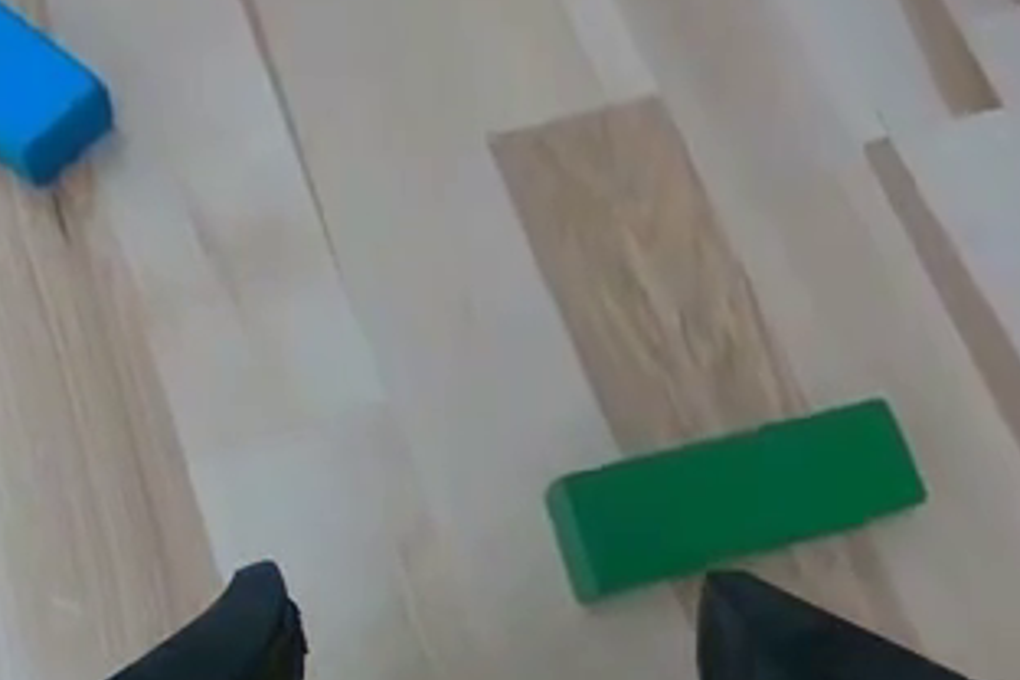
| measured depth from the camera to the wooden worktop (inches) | 9 |
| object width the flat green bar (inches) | 1 |
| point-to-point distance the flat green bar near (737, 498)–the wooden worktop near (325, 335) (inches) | 4 |
